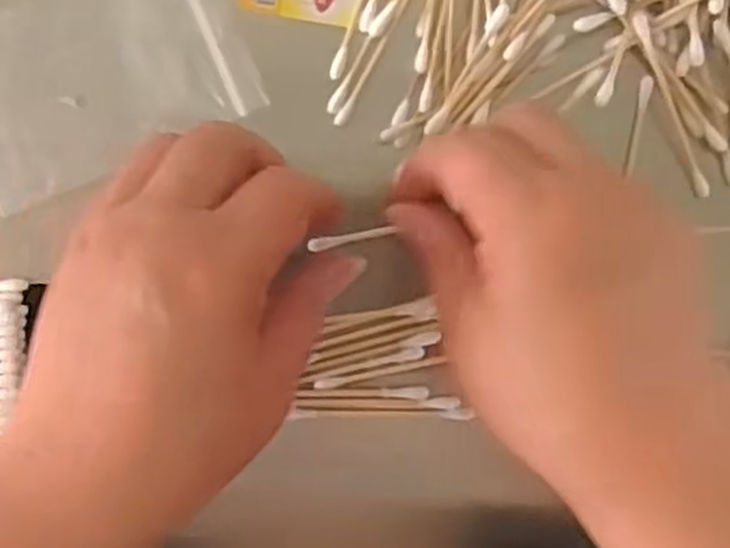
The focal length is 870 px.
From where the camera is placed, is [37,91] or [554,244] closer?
[554,244]

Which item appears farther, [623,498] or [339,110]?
[339,110]

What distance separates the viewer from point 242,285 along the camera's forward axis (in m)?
0.24

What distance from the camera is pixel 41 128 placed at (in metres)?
0.31

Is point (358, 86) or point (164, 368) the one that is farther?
point (358, 86)

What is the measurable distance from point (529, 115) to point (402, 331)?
0.304 ft

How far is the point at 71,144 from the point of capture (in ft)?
1.01

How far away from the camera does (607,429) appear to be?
236 mm

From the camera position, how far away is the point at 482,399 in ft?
0.83

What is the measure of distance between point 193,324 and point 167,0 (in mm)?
135

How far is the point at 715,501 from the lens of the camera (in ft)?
0.77

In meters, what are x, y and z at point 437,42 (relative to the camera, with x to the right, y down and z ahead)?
(0.026, -0.083, 0.312)

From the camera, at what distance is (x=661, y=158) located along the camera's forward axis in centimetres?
32.3

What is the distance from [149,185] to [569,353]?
12.9 centimetres

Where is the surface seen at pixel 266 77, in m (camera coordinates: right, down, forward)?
(-0.035, -0.070, 0.310)

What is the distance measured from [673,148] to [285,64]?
5.68 inches

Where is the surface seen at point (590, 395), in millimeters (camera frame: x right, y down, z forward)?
(60, 32, 237)

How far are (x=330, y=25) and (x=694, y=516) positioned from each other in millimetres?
199

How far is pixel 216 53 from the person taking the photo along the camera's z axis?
307 millimetres

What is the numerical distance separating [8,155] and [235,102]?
8.4 centimetres

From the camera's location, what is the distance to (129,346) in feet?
0.76
